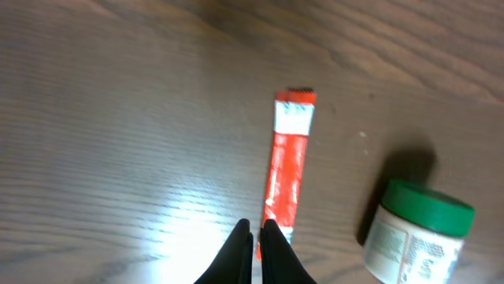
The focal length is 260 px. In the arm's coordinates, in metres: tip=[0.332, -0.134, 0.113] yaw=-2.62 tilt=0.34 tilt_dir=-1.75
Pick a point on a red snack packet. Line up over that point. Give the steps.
Red snack packet: pixel (294, 101)
Spot straight below the gripper: (219, 154)
Error right in the image ≈ 0.064 m
Error up in the image ≈ 0.043 m
Image right, in the arm's axes = (cos(yaw), sin(yaw)) = (cos(-2.62), sin(-2.62)) = (-0.867, -0.498)
Image up, in the arm's axes = (-sin(yaw), cos(yaw)) = (0.498, -0.867)
Move = error right × image right + error up × image up = 0.064 × (-0.867, -0.498) + 0.043 × (0.498, -0.867) = (-0.034, -0.069) m
Goal = tip + move = (0.332, -0.134) + (-0.034, -0.069) = (0.298, -0.203) m
Distance to move = √((-0.034)² + (-0.069)²) = 0.077 m
Lined up before moving (within 0.02 m)? 0.077 ≥ 0.02, so no
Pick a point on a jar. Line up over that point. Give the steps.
Jar: pixel (420, 226)
Spot straight below the gripper: (219, 154)
Error right in the image ≈ 0.154 m
Error up in the image ≈ -0.053 m
Image right, in the arm's axes = (cos(yaw), sin(yaw)) = (cos(-2.62), sin(-2.62)) = (-0.867, -0.498)
Image up, in the arm's axes = (-sin(yaw), cos(yaw)) = (0.498, -0.867)
Move = error right × image right + error up × image up = 0.154 × (-0.867, -0.498) + (-0.053) × (0.498, -0.867) = (-0.160, -0.031) m
Goal = tip + move = (0.332, -0.134) + (-0.160, -0.031) = (0.172, -0.165) m
Distance to move = √((-0.160)² + (-0.031)²) = 0.163 m
Lined up before moving (within 0.02 m)? 0.163 ≥ 0.02, so no
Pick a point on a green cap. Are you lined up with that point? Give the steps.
Green cap: pixel (426, 207)
Spot straight below the gripper: (219, 154)
Error right in the image ≈ 0.157 m
Error up in the image ≈ -0.037 m
Image right, in the arm's axes = (cos(yaw), sin(yaw)) = (cos(-2.62), sin(-2.62)) = (-0.867, -0.498)
Image up, in the arm's axes = (-sin(yaw), cos(yaw)) = (0.498, -0.867)
Move = error right × image right + error up × image up = 0.157 × (-0.867, -0.498) + (-0.037) × (0.498, -0.867) = (-0.155, -0.046) m
Goal = tip + move = (0.332, -0.134) + (-0.155, -0.046) = (0.177, -0.180) m
Distance to move = √((-0.155)² + (-0.046)²) = 0.162 m
Lined up (within 0.02 m)? 0.162 ≥ 0.02, so no
